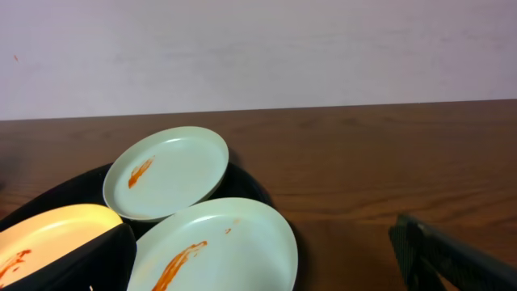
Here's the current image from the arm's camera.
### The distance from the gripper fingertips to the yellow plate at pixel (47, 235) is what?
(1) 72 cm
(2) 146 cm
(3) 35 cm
(3)

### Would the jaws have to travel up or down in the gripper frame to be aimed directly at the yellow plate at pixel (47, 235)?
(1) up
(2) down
(2)

